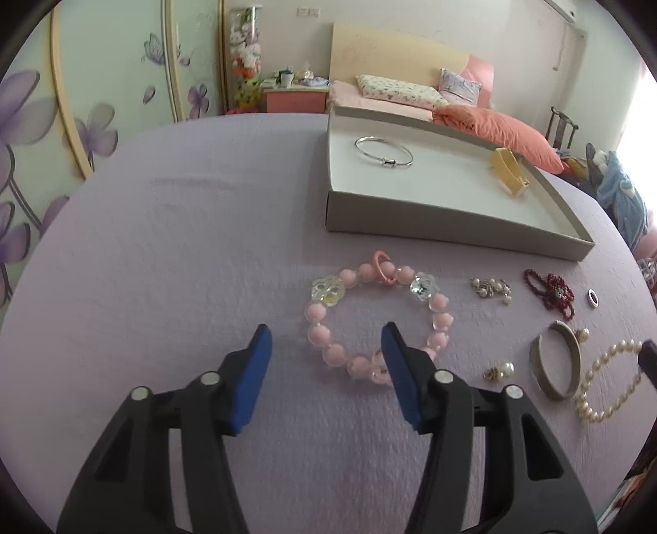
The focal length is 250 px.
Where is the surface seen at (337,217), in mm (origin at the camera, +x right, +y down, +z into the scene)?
(7, -34, 170)

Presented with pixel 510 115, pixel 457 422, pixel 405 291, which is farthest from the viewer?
pixel 510 115

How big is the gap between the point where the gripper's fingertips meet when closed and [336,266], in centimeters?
4.9

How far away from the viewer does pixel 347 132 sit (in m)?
0.289

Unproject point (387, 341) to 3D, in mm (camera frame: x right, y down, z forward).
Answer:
(27, 33, 108)

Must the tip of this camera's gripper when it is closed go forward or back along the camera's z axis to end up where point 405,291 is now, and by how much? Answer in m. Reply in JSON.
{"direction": "forward", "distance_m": 0.025}

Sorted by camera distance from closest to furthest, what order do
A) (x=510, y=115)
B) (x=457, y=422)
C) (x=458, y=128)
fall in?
(x=457, y=422)
(x=458, y=128)
(x=510, y=115)

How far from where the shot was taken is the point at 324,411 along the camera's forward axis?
109mm

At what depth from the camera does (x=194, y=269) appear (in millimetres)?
153

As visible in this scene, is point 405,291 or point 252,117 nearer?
point 405,291

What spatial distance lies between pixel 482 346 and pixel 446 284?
0.166 ft

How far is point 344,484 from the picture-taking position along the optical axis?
3.38 inches

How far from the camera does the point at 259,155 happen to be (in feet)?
0.814

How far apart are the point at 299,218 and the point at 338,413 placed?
0.451ft

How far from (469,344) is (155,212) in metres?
0.267

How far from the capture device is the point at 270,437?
0.322 ft

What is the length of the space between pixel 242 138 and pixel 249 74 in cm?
182.5

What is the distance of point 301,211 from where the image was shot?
193 mm

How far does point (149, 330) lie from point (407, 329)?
0.513 feet

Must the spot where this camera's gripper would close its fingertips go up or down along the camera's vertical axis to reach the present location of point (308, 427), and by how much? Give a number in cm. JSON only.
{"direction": "down", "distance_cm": 4.2}

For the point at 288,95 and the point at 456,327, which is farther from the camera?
the point at 288,95

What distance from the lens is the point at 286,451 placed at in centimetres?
9.5

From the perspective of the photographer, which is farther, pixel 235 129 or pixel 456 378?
pixel 235 129

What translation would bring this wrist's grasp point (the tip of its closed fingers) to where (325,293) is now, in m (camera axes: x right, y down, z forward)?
(-0.001, -0.020, 0.015)

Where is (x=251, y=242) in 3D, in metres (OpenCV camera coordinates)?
(-0.053, -0.018, 0.170)

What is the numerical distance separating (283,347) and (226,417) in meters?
0.068

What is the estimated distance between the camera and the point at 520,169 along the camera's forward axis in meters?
0.267
